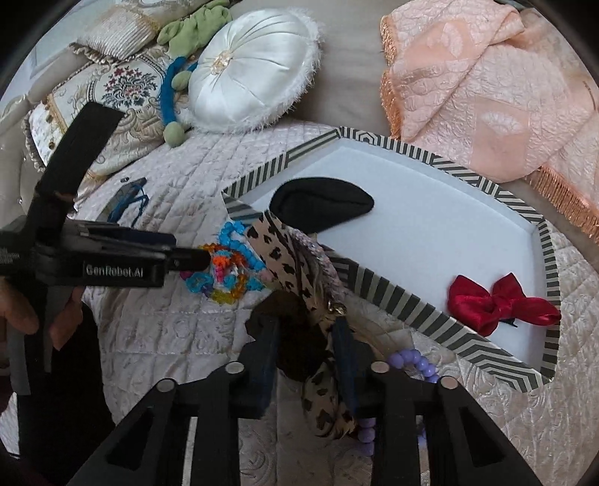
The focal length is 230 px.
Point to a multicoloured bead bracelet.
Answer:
(225,277)

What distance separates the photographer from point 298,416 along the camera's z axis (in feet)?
0.387

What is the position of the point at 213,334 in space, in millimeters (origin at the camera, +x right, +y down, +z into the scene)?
(-64, 50, 155)

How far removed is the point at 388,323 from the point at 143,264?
162 millimetres

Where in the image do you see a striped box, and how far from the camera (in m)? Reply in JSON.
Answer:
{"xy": [412, 299], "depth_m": 0.126}

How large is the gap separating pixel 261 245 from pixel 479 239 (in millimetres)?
222

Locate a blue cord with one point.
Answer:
(127, 198)

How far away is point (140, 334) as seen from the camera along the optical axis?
155mm

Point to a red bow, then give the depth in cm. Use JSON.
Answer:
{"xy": [498, 303], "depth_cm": 12.8}

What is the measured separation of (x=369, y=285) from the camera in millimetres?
148

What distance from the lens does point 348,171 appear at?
279mm

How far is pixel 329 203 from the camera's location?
0.650ft

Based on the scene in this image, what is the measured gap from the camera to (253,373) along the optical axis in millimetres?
76

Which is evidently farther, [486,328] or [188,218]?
[188,218]

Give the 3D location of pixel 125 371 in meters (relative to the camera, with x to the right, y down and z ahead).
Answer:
(-0.147, 0.089, 0.137)

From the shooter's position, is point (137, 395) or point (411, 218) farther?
point (411, 218)

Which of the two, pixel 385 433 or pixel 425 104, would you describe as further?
pixel 425 104

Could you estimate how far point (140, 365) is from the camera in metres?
0.139

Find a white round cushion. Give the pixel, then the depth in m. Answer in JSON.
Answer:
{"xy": [255, 71], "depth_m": 0.328}

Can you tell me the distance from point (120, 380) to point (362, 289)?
21.5cm

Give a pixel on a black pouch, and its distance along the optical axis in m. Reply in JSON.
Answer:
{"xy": [322, 206], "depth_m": 0.195}

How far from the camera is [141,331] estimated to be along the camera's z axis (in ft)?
0.513

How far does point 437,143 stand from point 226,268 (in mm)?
393
